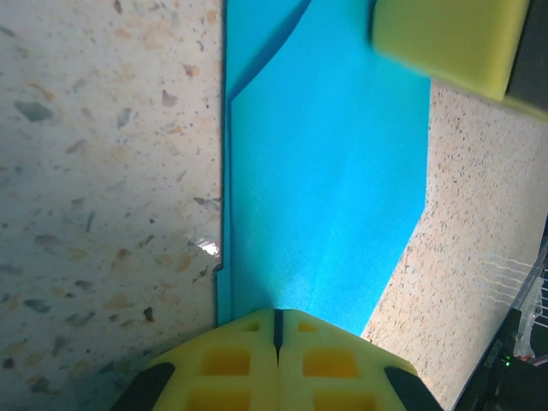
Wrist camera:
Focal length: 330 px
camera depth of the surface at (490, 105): 7.7 in.
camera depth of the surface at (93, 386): 2.5 in.
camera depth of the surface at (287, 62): 3.1 in.
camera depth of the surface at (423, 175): 5.7 in.
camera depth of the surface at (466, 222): 8.1 in.
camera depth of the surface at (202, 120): 2.7 in.
